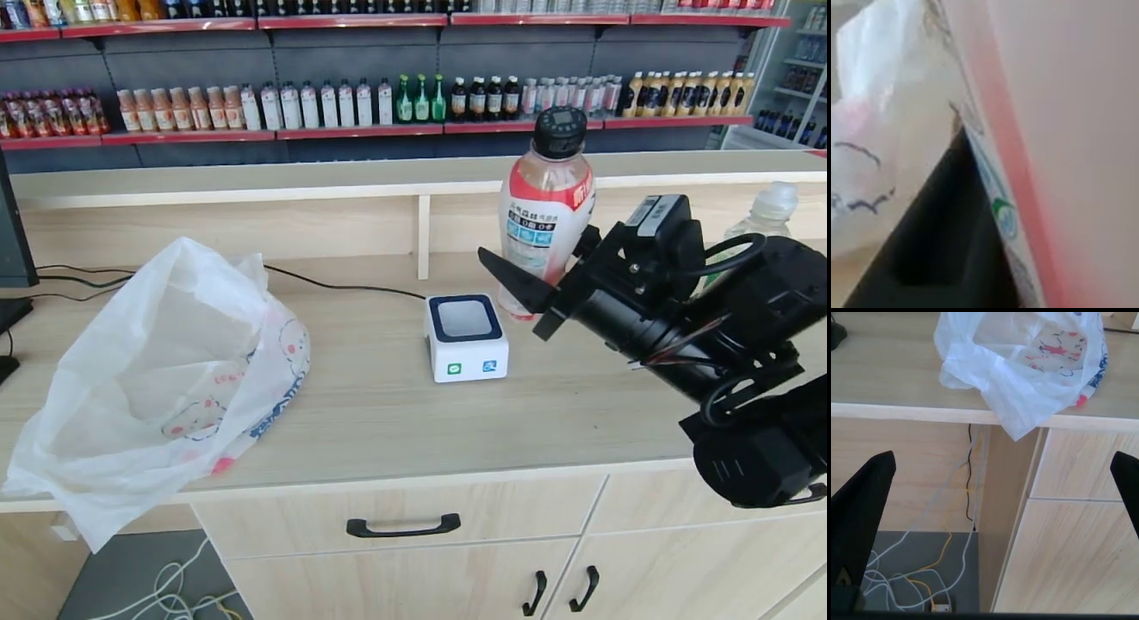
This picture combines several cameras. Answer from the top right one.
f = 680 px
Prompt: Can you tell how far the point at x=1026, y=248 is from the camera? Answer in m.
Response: 0.078 metres

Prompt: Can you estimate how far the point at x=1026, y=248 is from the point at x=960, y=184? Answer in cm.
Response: 2.6 centimetres

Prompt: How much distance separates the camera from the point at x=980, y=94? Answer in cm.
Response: 6.7 centimetres

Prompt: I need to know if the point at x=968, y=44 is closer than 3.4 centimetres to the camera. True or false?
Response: false

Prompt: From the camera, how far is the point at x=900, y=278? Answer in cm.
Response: 9.0 centimetres

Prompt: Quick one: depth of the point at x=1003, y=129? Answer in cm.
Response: 6.7 centimetres

